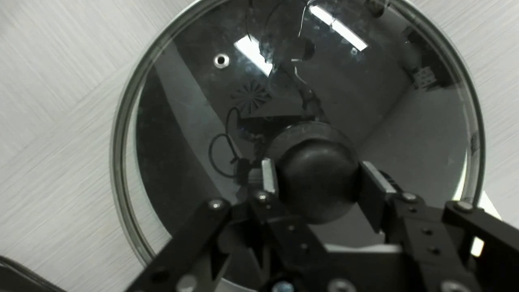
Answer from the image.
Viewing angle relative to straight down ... 9 deg
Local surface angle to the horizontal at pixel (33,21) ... 0 deg
